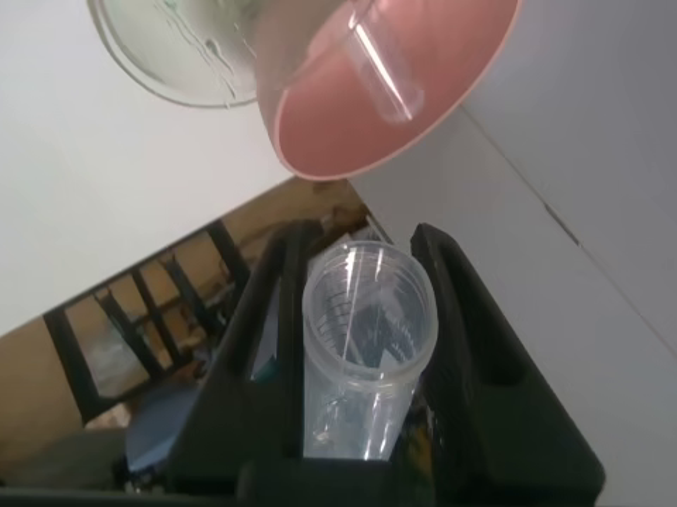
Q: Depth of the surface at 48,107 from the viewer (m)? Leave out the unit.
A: 0.219
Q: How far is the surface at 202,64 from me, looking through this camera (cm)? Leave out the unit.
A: 25.2
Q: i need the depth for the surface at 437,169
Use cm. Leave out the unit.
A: 51.4
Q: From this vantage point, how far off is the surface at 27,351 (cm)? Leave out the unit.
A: 159.2
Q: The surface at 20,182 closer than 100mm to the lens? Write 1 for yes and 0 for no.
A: 0
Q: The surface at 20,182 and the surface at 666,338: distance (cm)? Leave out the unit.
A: 46.5
